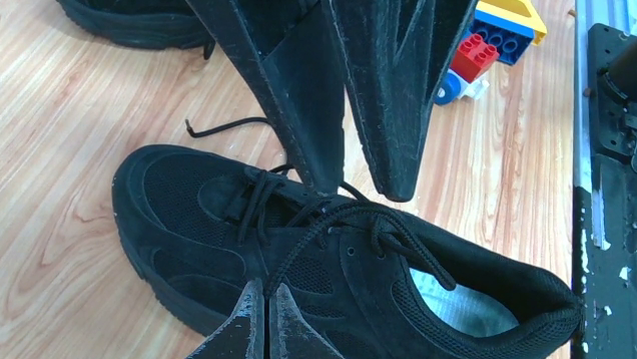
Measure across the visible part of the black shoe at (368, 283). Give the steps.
Real size ≈ 24.8 cm
Opposite edges: (115, 218), (569, 336)
Apparent size = sqrt((569 - 115)^2 + (336 - 218)^2) = 469 px
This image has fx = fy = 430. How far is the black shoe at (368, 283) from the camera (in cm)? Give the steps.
Distance = focal length * real size / apparent size = 430 * 24.8 / 469 = 22.7 cm
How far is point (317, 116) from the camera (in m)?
0.127
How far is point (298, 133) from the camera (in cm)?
12.1
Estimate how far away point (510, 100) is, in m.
0.432
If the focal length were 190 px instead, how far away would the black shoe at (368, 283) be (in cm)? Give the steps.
Distance = focal length * real size / apparent size = 190 * 24.8 / 469 = 10.0 cm
